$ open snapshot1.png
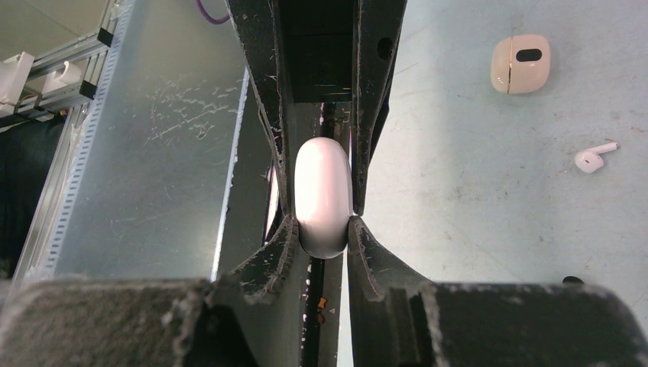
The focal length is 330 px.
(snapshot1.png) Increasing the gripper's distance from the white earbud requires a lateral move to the left.
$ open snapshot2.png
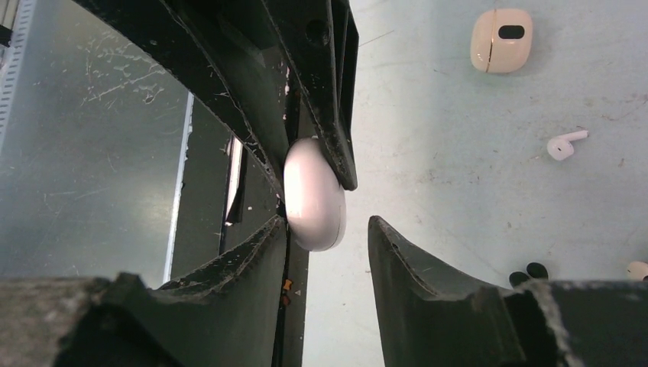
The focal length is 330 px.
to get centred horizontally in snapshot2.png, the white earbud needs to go left.
